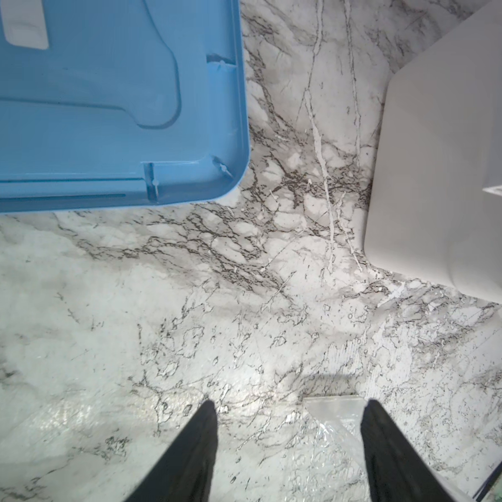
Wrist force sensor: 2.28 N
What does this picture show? It shows a robot or hand-held gripper's view of a marble-patterned surface with a blue plastic item and a pale, rounded-corner object on it.
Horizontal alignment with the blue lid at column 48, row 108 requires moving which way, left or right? left
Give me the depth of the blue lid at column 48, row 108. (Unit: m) 0.163 metres
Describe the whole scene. A camera looks down at a white surface with dark, marble-like veins. A blue plastic piece with rounded corners lies at the upper left, and a plain whitish object stands at the right. Two black gripper fingers reach in from the bottom, with a small clear piece near the right one.
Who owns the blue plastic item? The photo can't show that.
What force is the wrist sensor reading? 2.28 N
